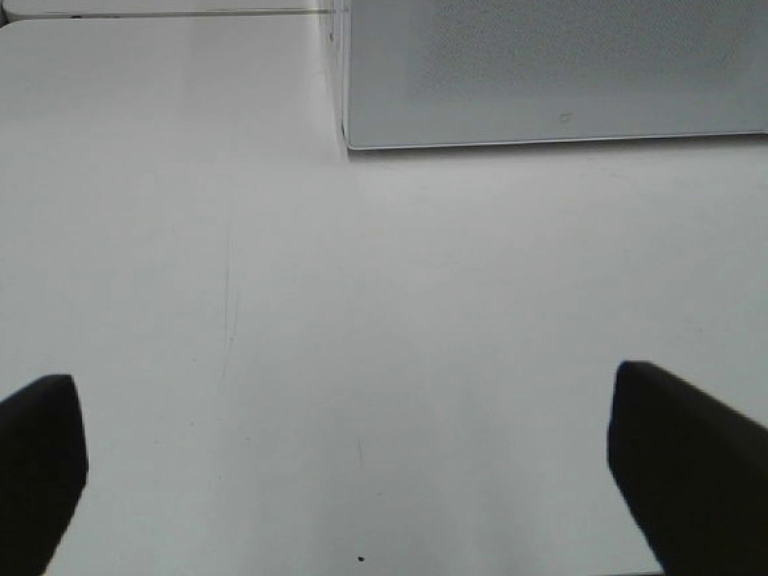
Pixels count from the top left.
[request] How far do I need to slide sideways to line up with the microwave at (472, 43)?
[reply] right: 3.8 inches
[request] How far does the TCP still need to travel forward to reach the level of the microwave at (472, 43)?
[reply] around 14.8 inches
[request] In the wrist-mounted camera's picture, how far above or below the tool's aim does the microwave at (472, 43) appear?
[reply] up: 1.2 inches
